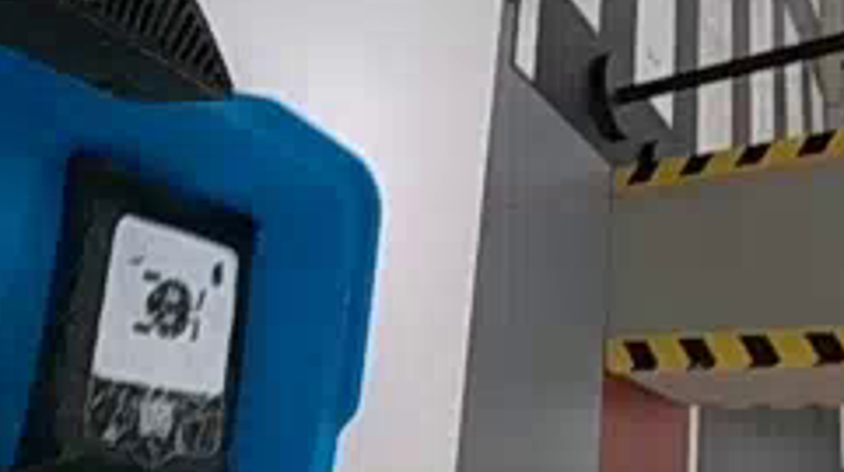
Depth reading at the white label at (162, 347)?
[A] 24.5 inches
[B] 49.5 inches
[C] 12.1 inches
C
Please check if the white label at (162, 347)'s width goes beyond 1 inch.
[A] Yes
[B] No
A
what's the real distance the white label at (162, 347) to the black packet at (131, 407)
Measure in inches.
1.1 inches
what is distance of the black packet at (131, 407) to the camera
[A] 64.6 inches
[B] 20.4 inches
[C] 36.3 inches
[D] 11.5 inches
D
